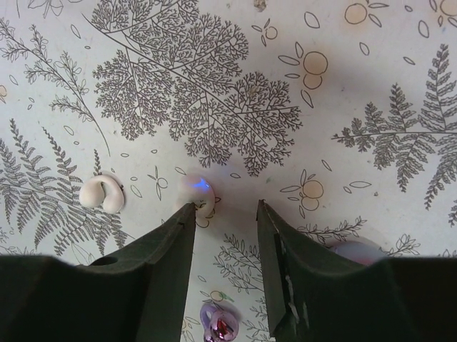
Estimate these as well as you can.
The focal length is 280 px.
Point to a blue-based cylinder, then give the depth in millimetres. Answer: I don't see any blue-based cylinder in this image.
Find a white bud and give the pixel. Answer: (201, 188)
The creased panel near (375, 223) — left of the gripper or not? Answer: No creased panel in view, so I can't say.
